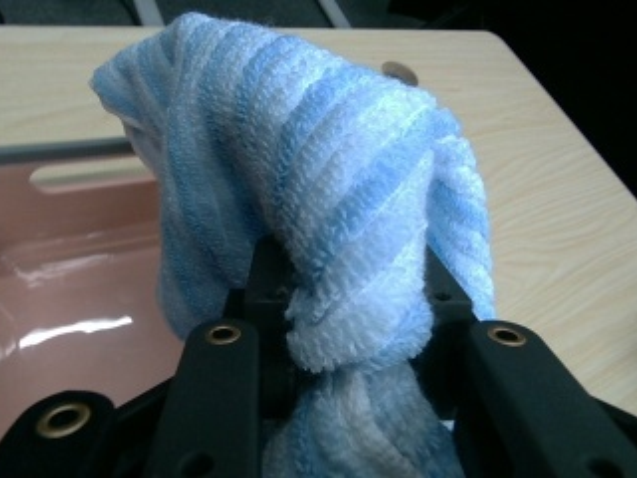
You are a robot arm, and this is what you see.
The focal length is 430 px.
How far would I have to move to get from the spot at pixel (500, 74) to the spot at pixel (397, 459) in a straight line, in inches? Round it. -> 26 in
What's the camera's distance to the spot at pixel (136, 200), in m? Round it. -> 0.29 m
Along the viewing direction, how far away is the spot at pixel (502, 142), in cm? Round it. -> 54 cm
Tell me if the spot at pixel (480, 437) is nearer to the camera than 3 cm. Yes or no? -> No
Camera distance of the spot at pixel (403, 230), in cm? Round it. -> 8 cm
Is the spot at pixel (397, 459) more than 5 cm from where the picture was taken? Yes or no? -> Yes
